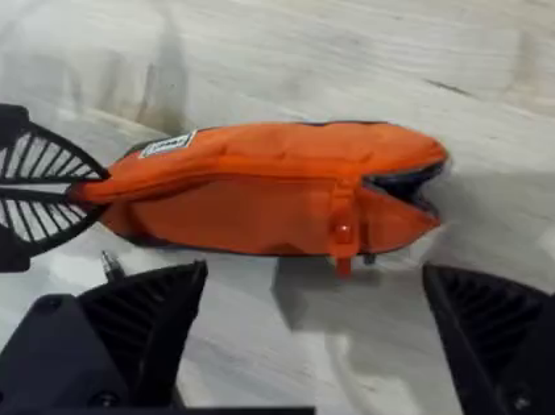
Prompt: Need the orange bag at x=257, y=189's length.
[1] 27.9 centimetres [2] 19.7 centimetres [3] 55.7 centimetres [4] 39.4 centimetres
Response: 2

